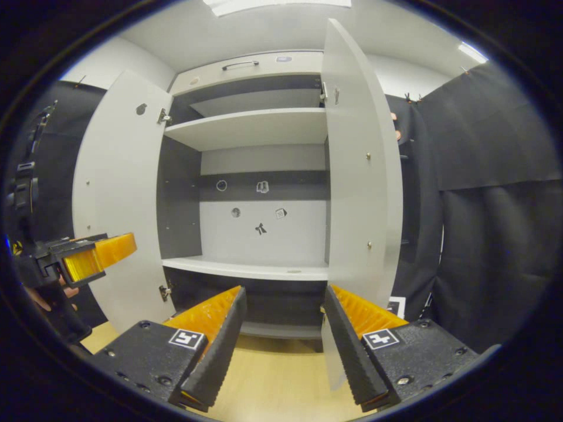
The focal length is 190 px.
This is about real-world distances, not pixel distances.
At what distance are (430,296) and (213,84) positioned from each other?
1648mm

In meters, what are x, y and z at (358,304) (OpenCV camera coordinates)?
(0.054, 0.074, 0.109)

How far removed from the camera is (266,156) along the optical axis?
25.81 inches

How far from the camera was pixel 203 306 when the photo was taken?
4.27 inches

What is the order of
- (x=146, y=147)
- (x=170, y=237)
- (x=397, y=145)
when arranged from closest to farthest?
1. (x=397, y=145)
2. (x=146, y=147)
3. (x=170, y=237)

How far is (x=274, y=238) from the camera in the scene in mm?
653

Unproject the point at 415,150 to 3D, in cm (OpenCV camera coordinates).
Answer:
(77.8, -40.5, 84.2)

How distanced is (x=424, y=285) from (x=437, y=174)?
30.38 inches

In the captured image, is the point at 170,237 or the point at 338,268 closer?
the point at 338,268

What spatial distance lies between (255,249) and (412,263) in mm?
891

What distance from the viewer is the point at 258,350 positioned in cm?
40.0

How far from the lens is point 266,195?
25.88 inches

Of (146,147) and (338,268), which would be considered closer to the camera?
(338,268)

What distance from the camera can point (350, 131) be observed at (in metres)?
0.205

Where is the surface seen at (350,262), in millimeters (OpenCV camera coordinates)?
(88, 75, 221)

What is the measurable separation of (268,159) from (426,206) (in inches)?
35.39

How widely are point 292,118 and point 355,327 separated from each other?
483 millimetres

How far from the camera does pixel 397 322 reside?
2.96 inches

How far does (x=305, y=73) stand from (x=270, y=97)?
0.168 meters

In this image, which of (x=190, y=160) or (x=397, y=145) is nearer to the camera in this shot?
(x=397, y=145)

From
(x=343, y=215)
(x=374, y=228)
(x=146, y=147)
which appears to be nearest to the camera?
(x=374, y=228)

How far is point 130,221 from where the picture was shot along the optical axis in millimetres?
357

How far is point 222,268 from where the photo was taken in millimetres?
457
